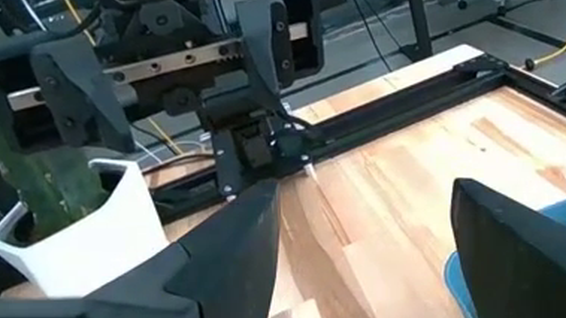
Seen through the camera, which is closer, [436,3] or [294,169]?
[294,169]

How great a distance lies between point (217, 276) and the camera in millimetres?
66

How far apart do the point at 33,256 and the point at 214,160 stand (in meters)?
0.292

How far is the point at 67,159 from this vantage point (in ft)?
1.535

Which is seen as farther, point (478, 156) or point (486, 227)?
point (478, 156)

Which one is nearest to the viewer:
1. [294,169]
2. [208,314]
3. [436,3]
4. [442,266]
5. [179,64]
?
[208,314]

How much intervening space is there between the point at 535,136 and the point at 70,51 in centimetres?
50.8

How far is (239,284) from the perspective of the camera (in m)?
0.076

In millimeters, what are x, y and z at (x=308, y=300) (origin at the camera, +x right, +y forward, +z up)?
(25, 464, -131)

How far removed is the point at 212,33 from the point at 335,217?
1.061 ft

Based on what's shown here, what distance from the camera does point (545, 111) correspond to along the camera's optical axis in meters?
0.580

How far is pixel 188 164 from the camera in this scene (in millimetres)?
762

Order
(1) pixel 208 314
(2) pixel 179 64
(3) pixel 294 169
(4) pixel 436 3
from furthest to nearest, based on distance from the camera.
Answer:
1. (4) pixel 436 3
2. (3) pixel 294 169
3. (2) pixel 179 64
4. (1) pixel 208 314

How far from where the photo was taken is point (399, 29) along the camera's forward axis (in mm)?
3311

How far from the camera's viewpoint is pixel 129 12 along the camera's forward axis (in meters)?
0.250

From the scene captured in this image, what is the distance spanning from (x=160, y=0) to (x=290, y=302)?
316 millimetres

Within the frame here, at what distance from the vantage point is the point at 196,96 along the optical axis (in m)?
0.276

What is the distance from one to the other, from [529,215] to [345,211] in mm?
477

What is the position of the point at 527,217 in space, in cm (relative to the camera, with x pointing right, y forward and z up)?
(4.2, 8.0, -1.0)

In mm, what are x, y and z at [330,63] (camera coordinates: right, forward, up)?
(322, 3147, 635)

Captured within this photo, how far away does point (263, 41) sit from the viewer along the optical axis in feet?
0.867

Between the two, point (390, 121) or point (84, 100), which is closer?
point (84, 100)
